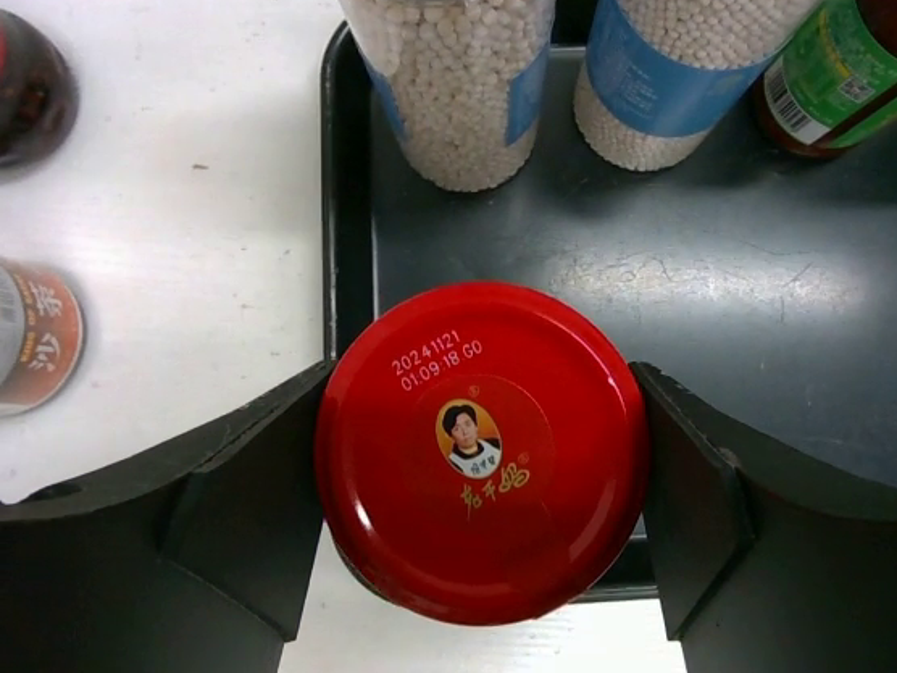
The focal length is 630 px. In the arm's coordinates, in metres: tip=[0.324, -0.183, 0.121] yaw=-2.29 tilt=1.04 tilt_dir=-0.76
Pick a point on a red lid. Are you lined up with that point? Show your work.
Red lid: at (481, 436)
Spot straight below the gripper: (484, 377)
Offset right in the picture: about -0.001 m
Offset up in the picture: about -0.013 m
Picture right, in the arm's axes = (cos(yaw), sin(yaw)) = (cos(-2.29), sin(-2.29)) = (-0.659, -0.752)
Picture up, in the arm's axes = (-sin(yaw), cos(yaw)) = (0.752, -0.659)
Move = offset right * picture right + offset up * picture up = -0.001 * (-0.659, -0.752) + (-0.013) * (0.752, -0.659) = (-0.009, 0.009) m
Goal = tip + move = (0.324, -0.183) + (-0.009, 0.009) = (0.315, -0.174) m
Length of the move = sqrt((-0.009)^2 + 0.009^2) = 0.013 m
Lined up (within 0.02 m)? 0.013 < 0.02, so yes
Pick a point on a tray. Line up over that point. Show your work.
Tray: at (841, 302)
Spot straight below the gripper: (484, 377)
Offset right in the picture: about 0.153 m
Offset up in the picture: about 0.036 m
Picture right, in the arm's axes = (cos(yaw), sin(yaw)) = (cos(-2.29), sin(-2.29)) = (-0.659, -0.752)
Picture up, in the arm's axes = (-sin(yaw), cos(yaw)) = (0.752, -0.659)
Move = offset right * picture right + offset up * picture up = 0.153 * (-0.659, -0.752) + 0.036 * (0.752, -0.659) = (-0.074, -0.139) m
Goal = tip + move = (0.324, -0.183) + (-0.074, -0.139) = (0.250, -0.322) m
Length of the move = sqrt((-0.074)^2 + (-0.139)^2) = 0.157 m
Already lined up (within 0.02 m)? 0.157 >= 0.02, so no
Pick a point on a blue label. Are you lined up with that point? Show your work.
Blue label: at (665, 97)
Spot straight below the gripper: (484, 377)
Offset right in the picture: about 0.059 m
Offset up in the picture: about 0.090 m
Picture right, in the arm's axes = (cos(yaw), sin(yaw)) = (cos(-2.29), sin(-2.29)) = (-0.659, -0.752)
Picture up, in the arm's axes = (-sin(yaw), cos(yaw)) = (0.752, -0.659)
Move = offset right * picture right + offset up * picture up = 0.059 * (-0.659, -0.752) + 0.090 * (0.752, -0.659) = (0.029, -0.104) m
Goal = tip + move = (0.324, -0.183) + (0.029, -0.104) = (0.353, -0.287) m
Length of the move = sqrt(0.029^2 + (-0.104)^2) = 0.108 m
Lined up (within 0.02 m)? 0.108 >= 0.02, so no
